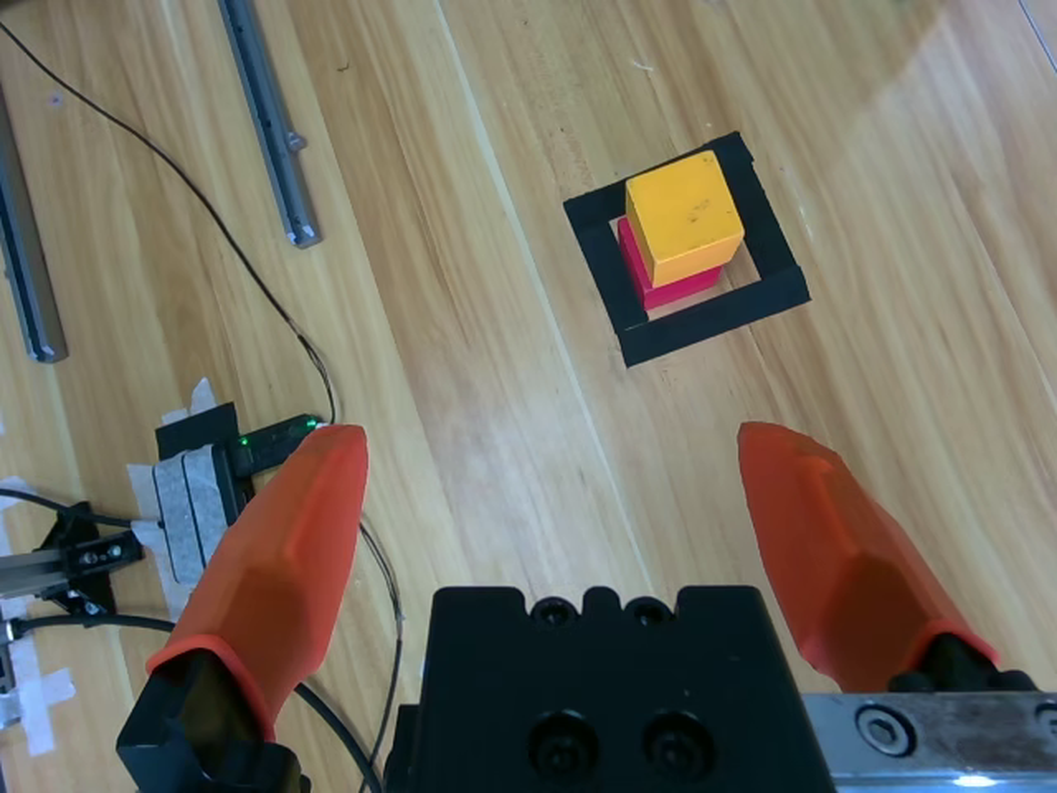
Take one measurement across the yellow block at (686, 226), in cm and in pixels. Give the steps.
Physical size ≈ 5.1 cm
Opposite edges: (663, 165), (703, 271)
Size in the image = sqrt((703 - 663)^2 + (271 - 165)^2) = 113 px
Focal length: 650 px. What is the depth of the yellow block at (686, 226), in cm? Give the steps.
Distance = focal length * physical size / size in the image = 650 * 5.1 / 113 = 29.3 cm
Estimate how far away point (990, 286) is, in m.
0.323
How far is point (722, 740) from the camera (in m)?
0.064
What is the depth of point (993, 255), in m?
0.324
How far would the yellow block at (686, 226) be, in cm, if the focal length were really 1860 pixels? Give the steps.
Distance = focal length * physical size / size in the image = 1860 * 5.1 / 113 = 83.9 cm
